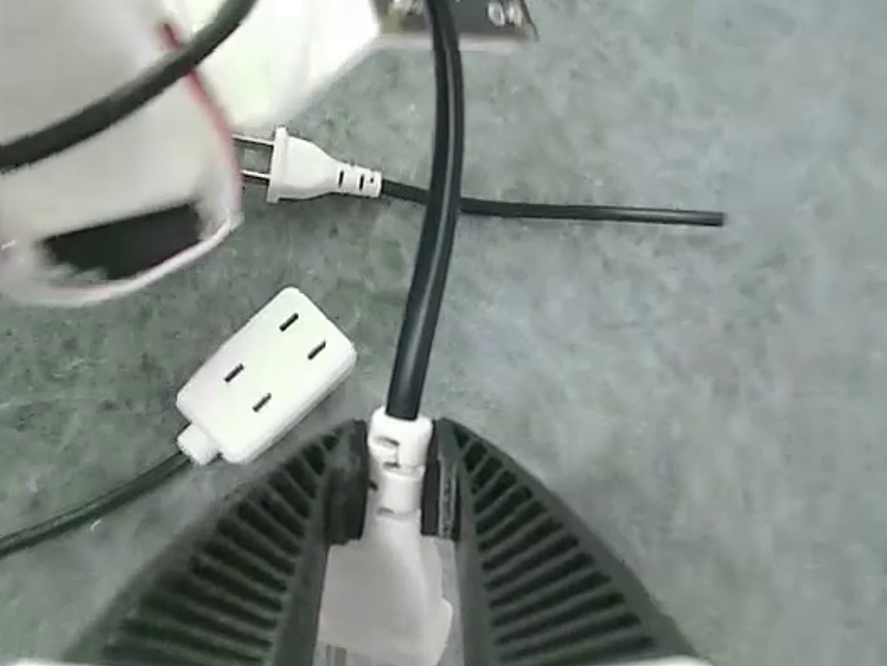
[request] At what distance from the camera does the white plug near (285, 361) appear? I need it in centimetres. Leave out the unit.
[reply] 23.8
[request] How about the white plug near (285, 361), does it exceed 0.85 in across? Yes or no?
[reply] Yes
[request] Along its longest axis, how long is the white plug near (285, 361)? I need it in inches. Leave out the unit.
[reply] 2.3
